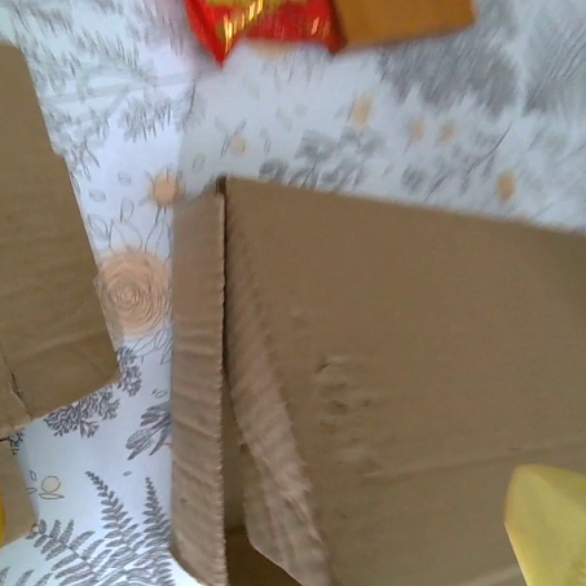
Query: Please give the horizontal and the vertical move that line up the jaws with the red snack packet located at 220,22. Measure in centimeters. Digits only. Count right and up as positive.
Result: (-1.4, 9.2)
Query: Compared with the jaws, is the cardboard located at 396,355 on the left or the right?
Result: right
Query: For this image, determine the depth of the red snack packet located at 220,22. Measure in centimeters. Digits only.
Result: 24.2
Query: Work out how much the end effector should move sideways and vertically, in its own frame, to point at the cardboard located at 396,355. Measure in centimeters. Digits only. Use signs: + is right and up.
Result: (5.6, -2.7)
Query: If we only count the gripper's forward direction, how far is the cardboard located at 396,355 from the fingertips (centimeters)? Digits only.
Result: 9.7
